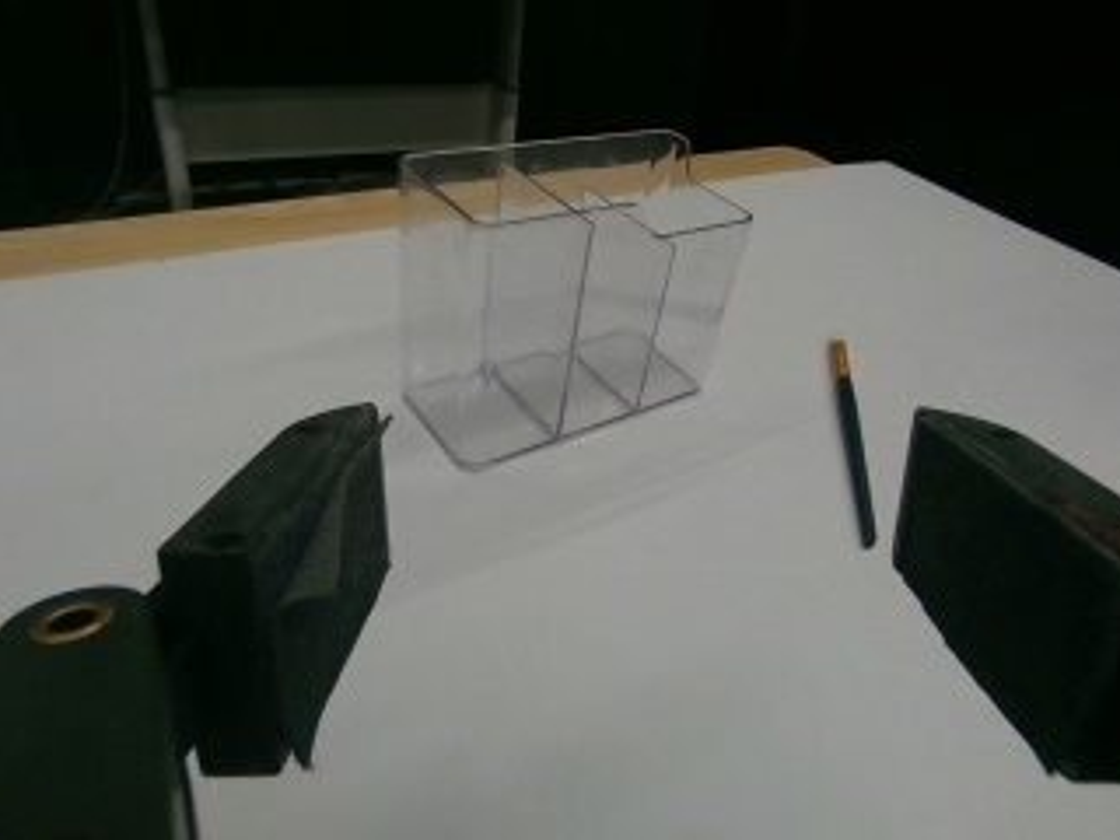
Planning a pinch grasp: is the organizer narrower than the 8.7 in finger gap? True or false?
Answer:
true
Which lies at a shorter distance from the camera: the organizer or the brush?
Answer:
the organizer
